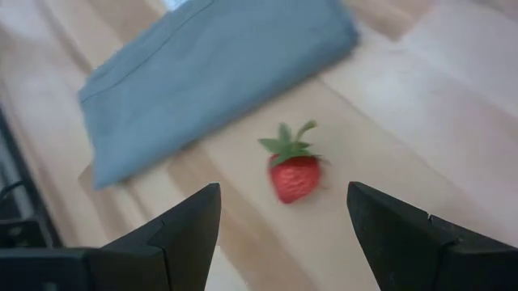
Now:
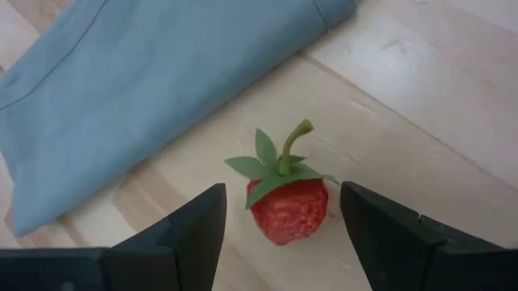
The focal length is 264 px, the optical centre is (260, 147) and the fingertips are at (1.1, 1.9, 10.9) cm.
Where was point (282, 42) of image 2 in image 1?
[302, 67]
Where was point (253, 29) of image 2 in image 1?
[284, 57]
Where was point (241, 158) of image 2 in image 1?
[268, 139]
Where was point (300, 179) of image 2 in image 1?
[304, 155]
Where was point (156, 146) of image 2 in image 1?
[203, 132]
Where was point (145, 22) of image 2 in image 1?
[207, 44]
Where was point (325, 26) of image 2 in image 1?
[332, 57]
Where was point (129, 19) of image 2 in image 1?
[195, 41]
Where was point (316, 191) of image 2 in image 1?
[312, 164]
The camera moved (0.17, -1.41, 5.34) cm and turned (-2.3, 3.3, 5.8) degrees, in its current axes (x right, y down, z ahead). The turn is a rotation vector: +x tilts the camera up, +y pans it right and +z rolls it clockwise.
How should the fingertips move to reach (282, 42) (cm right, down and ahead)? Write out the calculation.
In image 1: (302, 67)
Lens distortion: small
With the camera's turn undone = (302, 67) rotated by (2.3, -3.3, -5.8) degrees = (278, 53)
Parallax in y = 53 − 42 = 11 px
Pixels from centre = 53 − 147 = -94 px
Depth = (focal length × move down − pixels from centre × move ahead) ÷ parallax = (264 × (-1.41) − (-94) × 5.34) ÷ 11 = (-372.24 − (-501.96)) ÷ 11 = 129.72 ÷ 11 = 11.8 cm
Right of the camera = (x − centre x) × depth ÷ focal length = (282 − 260) × 11.8 ÷ 264 = 1.0 cm
Down from the camera = (y − centre y) × depth ÷ focal length = (42 − 147) × 11.8 ÷ 264 = -4.7 cm
Offset = (right, down, depth) − fingertips = (1.0, -4.7, 11.8) − (1.1, 1.9, 10.9) = (-0.1, -6.6, 0.9) cm
Between the fingers? no
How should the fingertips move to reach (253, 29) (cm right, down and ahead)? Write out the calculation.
In image 1: (284, 57)
Lens distortion: small
With the camera's turn undone = (284, 57) rotated by (2.3, -3.3, -5.8) degrees = (259, 44)
Parallax in y = 44 − 29 = 15 px
Pixels from centre = 44 − 147 = -103 px
Depth = (focal length × move down − pixels from centre × move ahead) ÷ parallax = (264 × (-1.41) − (-103) × 5.34) ÷ 15 = (-372.24 − (-550.02)) ÷ 15 = 177.78 ÷ 15 = 11.9 cm
Right of the camera = (x − centre x) × depth ÷ focal length = (253 − 260) × 11.9 ÷ 264 = -0.3 cm
Down from the camera = (y − centre y) × depth ÷ focal length = (29 − 147) × 11.9 ÷ 264 = -5.3 cm
Offset = (right, down, depth) − fingertips = (-0.3, -5.3, 11.9) − (1.1, 1.9, 10.9) = (-1.4, -7.2, 1.0) cm
Between the fingers? no
